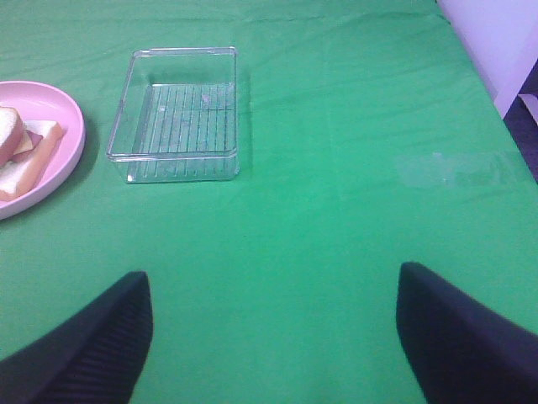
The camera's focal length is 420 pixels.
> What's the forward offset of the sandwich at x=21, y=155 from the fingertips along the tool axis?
0.332 m
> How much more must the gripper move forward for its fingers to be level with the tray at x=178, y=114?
0.432 m
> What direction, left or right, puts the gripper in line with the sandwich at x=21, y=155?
left
